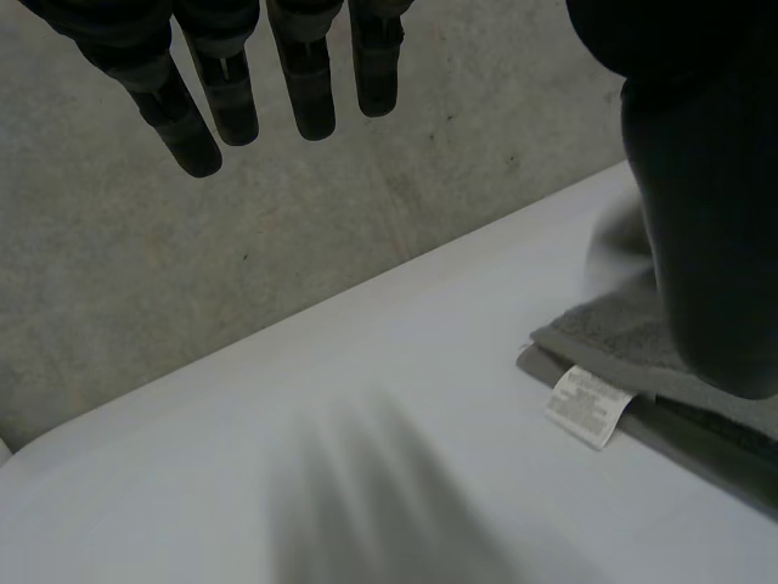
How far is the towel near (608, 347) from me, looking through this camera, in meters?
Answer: 0.293
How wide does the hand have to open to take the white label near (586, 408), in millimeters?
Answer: 41
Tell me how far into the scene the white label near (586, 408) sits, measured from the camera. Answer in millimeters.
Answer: 273
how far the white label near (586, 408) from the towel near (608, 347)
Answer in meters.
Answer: 0.044
